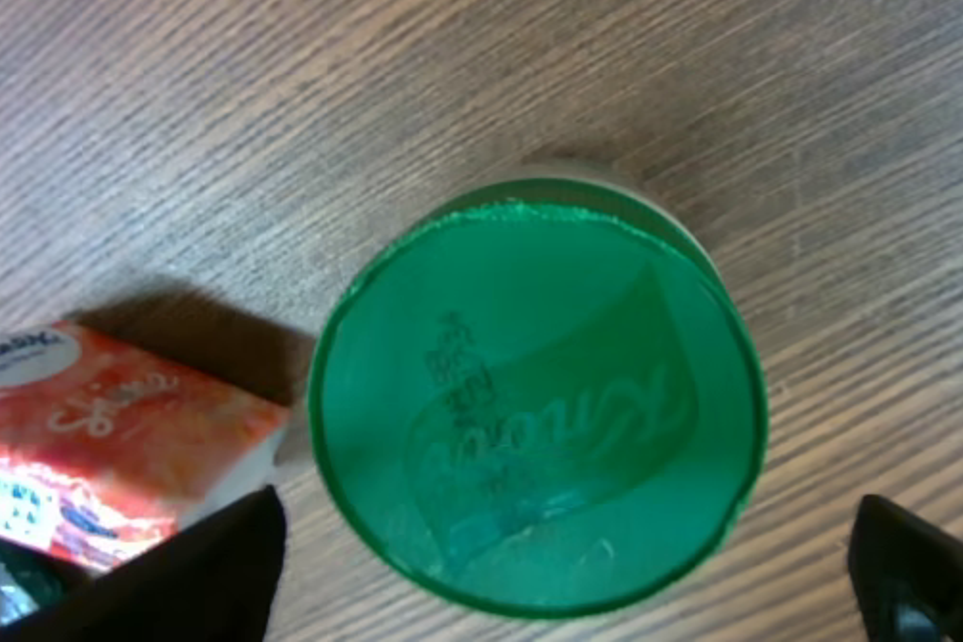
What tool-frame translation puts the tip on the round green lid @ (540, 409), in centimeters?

That's 0 centimetres to the left, 2 centimetres up and 0 centimetres forward.

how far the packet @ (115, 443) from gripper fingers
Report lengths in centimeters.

It's 11 centimetres.

